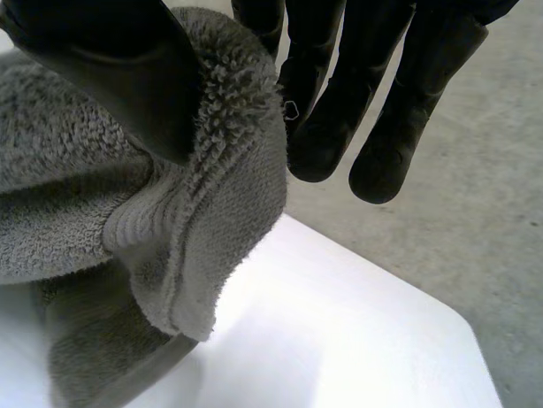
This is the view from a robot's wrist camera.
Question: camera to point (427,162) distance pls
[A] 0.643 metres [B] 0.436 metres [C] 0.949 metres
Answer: A

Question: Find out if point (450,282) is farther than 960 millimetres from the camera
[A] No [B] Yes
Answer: A

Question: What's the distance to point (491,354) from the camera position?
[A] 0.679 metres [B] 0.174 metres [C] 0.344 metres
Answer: A

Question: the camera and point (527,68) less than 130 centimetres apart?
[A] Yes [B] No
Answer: A

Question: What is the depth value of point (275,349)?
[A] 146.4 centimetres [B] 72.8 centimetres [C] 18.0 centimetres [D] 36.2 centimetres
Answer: D

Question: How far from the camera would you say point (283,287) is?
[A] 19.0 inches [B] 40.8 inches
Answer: A

